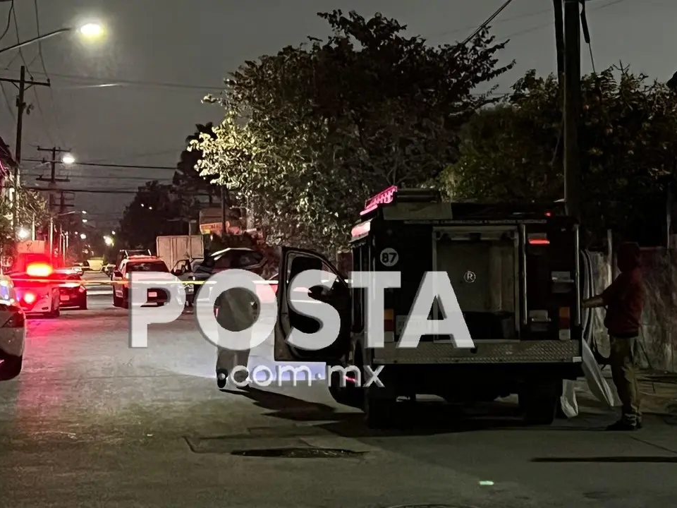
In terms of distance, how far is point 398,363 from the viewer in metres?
10.6

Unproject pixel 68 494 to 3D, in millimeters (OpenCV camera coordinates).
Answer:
(-2001, 1787, 7803)

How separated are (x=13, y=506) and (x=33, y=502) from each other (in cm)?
17

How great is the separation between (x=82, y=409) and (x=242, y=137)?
18178mm

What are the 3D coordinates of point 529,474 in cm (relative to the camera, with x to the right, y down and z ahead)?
(153, 177, 855)

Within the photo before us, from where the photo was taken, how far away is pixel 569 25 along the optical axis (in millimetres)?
14697

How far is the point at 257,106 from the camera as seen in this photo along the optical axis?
2913cm

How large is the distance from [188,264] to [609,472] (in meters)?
33.4

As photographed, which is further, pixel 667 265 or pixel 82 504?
pixel 667 265

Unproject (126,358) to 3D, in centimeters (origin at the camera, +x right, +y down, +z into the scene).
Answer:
(-378, 186, 1880)

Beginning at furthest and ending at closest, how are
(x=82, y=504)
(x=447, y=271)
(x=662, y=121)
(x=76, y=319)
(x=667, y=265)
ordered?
(x=76, y=319) → (x=662, y=121) → (x=667, y=265) → (x=447, y=271) → (x=82, y=504)

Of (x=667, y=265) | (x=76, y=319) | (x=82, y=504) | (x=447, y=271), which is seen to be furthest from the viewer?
(x=76, y=319)

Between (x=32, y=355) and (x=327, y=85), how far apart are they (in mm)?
11984

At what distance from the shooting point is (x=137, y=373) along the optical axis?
54.0 feet

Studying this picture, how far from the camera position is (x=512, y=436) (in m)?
10.5

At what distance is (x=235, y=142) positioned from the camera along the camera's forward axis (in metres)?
30.3

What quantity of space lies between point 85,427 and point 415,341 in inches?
143

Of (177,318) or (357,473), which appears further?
(177,318)

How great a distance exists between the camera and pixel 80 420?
11.7 m

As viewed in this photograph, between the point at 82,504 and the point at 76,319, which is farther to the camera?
the point at 76,319

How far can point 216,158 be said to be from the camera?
31440mm

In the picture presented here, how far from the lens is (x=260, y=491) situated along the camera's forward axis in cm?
793

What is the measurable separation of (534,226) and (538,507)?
390 centimetres
